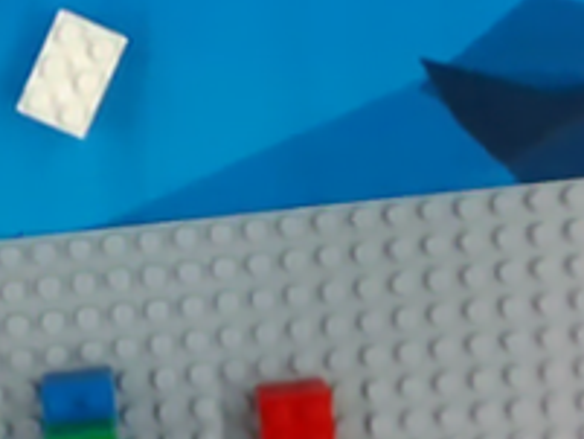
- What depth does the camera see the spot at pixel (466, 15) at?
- Roughly 0.299 meters.
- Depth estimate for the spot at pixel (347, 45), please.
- Roughly 0.297 meters.
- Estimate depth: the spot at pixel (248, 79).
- Roughly 0.295 meters.
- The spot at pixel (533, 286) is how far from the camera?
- Roughly 0.312 meters.
